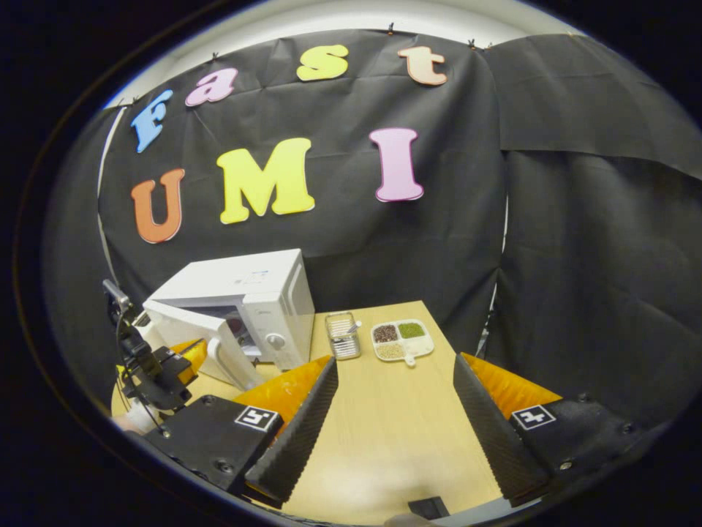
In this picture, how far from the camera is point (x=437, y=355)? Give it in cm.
53.3
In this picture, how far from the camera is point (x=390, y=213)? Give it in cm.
83.2
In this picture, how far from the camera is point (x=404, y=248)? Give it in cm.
88.1
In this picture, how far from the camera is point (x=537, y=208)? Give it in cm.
62.7
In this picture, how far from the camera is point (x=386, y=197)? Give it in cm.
81.0
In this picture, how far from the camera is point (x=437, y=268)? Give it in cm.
92.2
